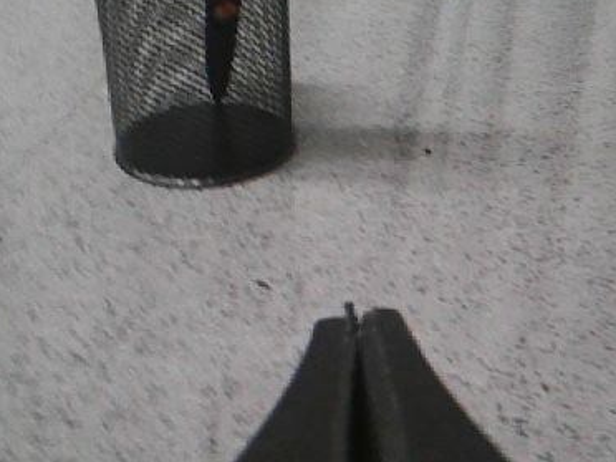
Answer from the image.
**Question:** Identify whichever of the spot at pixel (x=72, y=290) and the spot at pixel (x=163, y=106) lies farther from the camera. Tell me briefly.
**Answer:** I think the spot at pixel (x=163, y=106).

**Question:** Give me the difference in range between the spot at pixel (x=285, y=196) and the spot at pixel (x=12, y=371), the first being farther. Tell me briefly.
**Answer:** The spot at pixel (x=285, y=196) sits 8.4 cm further back.

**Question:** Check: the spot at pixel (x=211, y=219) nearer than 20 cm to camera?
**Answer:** no

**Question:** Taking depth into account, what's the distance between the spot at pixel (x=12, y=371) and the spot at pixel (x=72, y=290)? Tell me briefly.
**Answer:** About 3.9 cm.

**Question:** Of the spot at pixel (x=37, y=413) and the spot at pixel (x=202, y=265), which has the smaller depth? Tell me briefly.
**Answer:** I'd say the spot at pixel (x=37, y=413).

